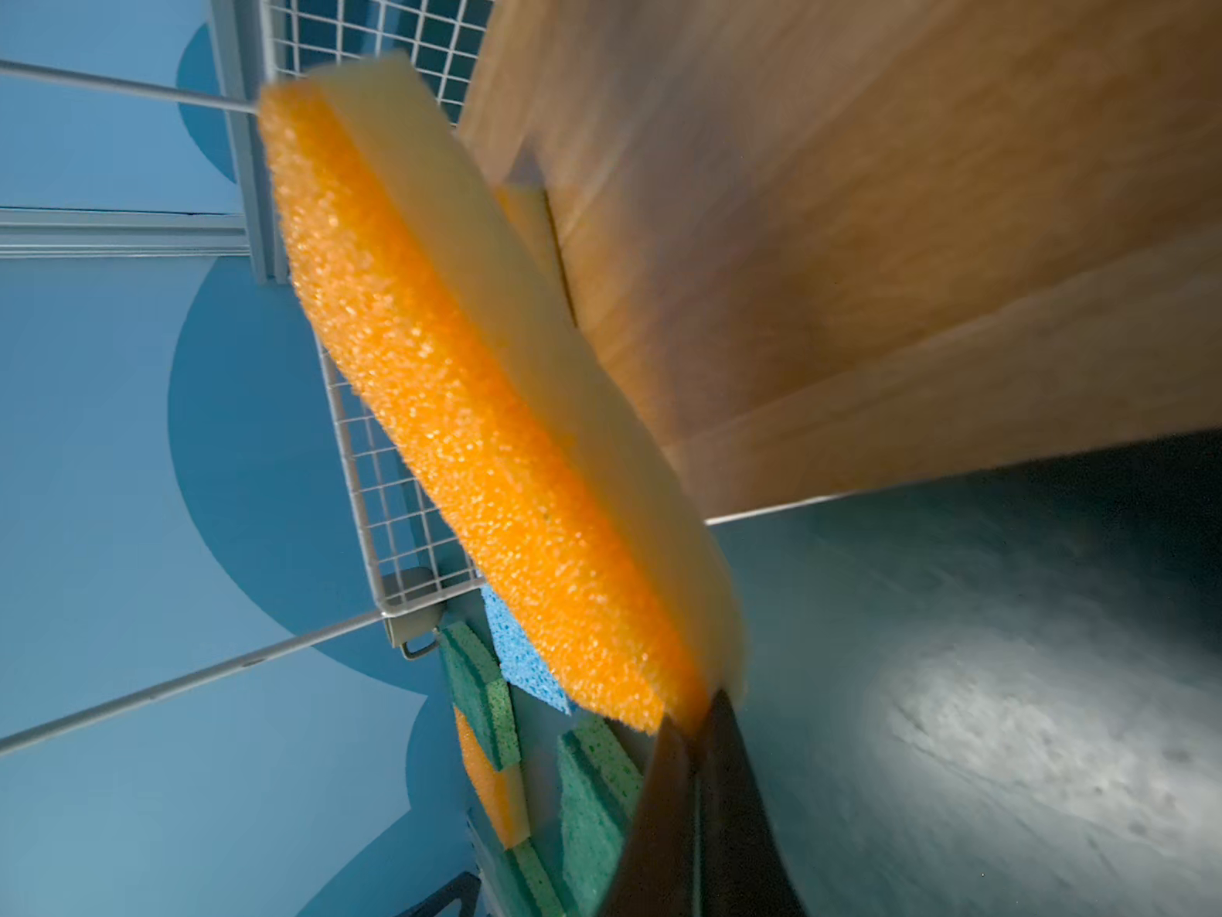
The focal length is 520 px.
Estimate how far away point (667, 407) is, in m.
0.15
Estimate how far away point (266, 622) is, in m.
0.59
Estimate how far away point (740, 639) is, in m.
0.09
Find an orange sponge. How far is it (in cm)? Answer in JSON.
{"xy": [437, 311], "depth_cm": 7.0}
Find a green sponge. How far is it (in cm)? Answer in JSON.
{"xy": [478, 687], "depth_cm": 38.6}
